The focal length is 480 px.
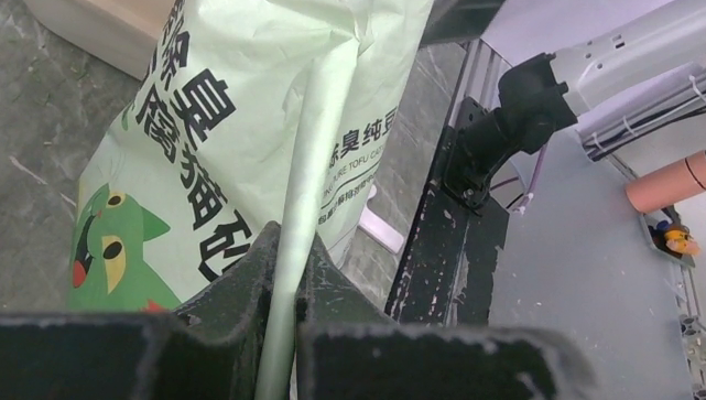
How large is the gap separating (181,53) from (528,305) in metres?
0.523

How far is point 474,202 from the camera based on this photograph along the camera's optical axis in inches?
23.35

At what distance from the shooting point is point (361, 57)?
15.5 centimetres

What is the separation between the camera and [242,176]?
0.159 meters

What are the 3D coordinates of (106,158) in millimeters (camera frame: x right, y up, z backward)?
(-123, 21, -226)

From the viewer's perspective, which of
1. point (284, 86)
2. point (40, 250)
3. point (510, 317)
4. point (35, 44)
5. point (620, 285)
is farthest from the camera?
point (620, 285)

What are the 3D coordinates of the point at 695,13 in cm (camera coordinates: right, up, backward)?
(31.9, 17.4, -45.8)

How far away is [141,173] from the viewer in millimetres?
199

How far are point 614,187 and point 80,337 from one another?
976 millimetres

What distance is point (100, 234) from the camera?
0.222 metres

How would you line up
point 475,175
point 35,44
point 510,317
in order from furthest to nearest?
point 475,175
point 510,317
point 35,44

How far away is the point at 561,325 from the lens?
1.966 feet

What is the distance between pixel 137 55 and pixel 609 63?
1.489 feet

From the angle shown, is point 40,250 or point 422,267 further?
point 422,267

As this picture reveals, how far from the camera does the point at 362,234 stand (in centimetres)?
47.5

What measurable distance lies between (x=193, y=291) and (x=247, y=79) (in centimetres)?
8.1

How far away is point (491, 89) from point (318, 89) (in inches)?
27.72

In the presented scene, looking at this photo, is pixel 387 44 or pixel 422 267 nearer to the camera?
pixel 387 44

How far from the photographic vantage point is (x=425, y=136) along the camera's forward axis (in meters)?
0.613

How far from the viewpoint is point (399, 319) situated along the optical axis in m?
0.456

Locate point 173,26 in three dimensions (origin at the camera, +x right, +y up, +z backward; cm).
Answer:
(-6.6, 6.4, -16.8)

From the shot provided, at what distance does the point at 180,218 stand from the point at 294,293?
0.103 meters
